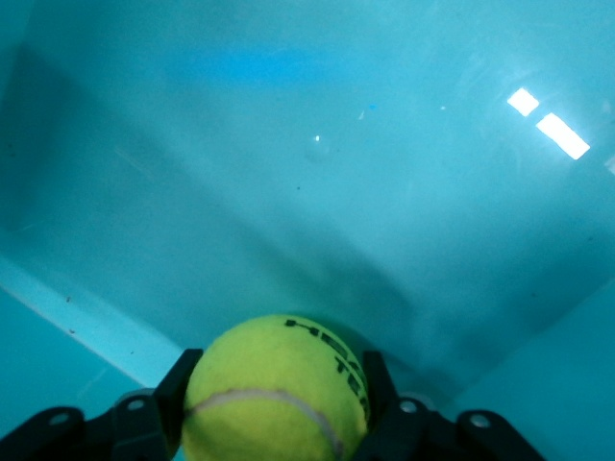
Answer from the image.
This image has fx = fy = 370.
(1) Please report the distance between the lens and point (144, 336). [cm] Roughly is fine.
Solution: 17cm or so.
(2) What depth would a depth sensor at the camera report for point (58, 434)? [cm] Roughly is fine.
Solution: Estimated at 10cm.
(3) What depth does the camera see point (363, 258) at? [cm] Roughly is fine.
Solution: 14cm, roughly.
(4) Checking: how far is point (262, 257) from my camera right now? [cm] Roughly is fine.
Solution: The depth is 15cm.
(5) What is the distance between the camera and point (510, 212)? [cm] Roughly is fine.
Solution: Close to 12cm.
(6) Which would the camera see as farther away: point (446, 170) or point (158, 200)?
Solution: I'd go with point (158, 200).
